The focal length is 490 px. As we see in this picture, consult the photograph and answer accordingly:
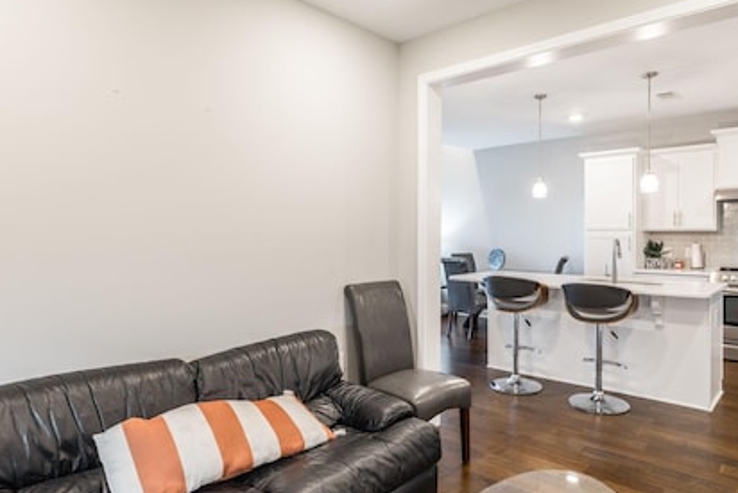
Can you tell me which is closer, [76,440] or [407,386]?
[76,440]

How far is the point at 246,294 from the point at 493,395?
8.15 ft

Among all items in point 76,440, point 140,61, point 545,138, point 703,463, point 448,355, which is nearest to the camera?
point 76,440

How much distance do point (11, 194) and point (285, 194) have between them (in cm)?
127

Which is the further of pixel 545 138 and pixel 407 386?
pixel 545 138

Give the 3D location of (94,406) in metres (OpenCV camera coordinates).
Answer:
(-1.04, 0.61, 2.00)

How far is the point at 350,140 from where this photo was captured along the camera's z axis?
129 inches

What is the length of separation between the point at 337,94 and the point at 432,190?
918 millimetres

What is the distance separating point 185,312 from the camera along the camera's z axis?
2.54 metres

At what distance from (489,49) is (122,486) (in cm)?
290

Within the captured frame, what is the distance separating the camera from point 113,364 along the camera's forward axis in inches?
91.5

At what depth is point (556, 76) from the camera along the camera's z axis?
4213 mm

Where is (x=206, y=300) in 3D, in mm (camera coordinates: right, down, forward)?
(-820, 277, 2620)

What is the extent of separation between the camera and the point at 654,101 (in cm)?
490

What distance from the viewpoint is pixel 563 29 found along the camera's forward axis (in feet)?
8.64

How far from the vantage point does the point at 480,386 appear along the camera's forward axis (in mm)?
4428

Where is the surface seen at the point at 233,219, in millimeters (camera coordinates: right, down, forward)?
(-713, -147, 2717)

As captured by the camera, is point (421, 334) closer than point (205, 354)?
No

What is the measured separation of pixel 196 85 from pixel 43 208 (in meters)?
0.90

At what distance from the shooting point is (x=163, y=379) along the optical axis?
2.19 metres

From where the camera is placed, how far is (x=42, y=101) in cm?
213

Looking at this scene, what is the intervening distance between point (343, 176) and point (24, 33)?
5.63 ft

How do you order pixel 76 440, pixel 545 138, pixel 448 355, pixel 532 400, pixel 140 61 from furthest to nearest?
pixel 545 138 > pixel 448 355 > pixel 532 400 > pixel 140 61 > pixel 76 440
